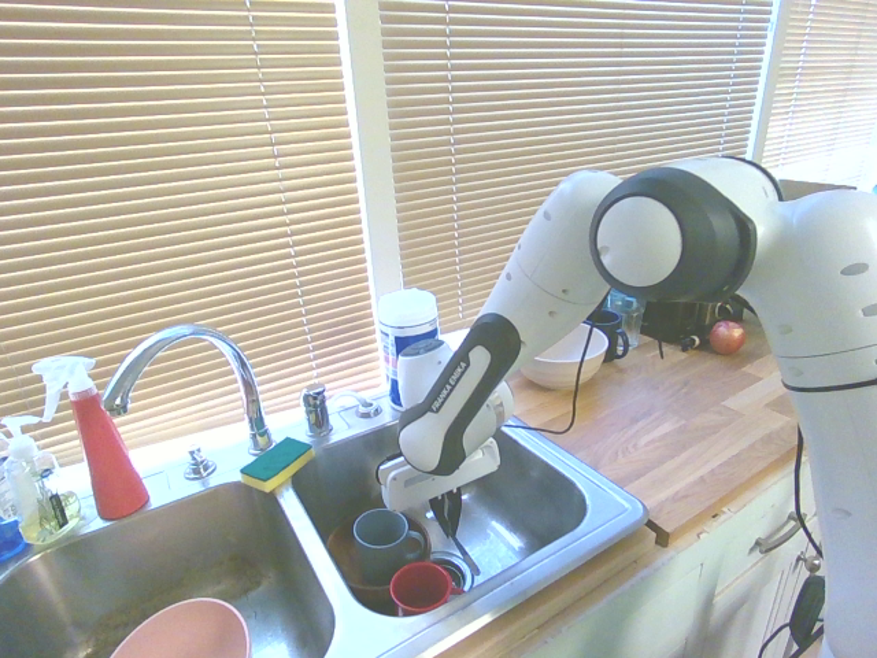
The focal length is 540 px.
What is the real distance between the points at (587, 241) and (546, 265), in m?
0.048
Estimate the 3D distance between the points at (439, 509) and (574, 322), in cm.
44.4
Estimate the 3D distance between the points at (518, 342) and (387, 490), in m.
0.371
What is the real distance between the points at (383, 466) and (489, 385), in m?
0.299
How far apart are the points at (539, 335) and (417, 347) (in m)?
0.254
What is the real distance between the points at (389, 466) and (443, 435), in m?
0.207
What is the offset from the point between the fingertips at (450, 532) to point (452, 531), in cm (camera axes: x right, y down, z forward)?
0.4, -0.6, -1.0
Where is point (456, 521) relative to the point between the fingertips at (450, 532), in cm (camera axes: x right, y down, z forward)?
1.1, -2.4, -1.5
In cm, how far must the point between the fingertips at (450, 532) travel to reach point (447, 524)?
3.2
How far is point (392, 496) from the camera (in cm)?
81.8
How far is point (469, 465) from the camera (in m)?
0.868
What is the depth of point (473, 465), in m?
0.872
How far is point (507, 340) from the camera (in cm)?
56.8
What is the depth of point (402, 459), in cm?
82.5
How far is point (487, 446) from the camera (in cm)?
86.8
